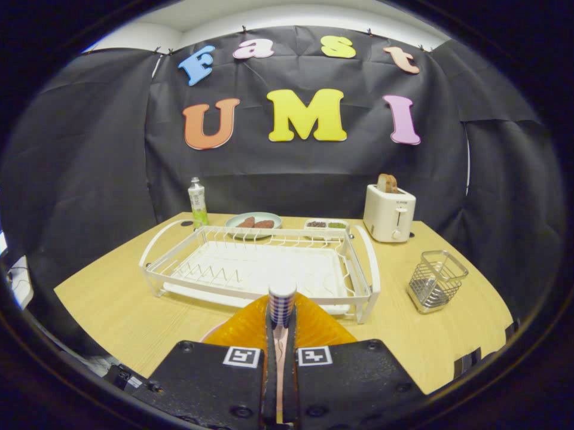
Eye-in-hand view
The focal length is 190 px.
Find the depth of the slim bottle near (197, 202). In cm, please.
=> Its depth is about 62.7 centimetres.
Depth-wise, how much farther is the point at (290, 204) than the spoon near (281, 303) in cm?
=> Roughly 80.4 centimetres.
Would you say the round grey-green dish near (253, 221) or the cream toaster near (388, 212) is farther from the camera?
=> The farther one is the round grey-green dish.
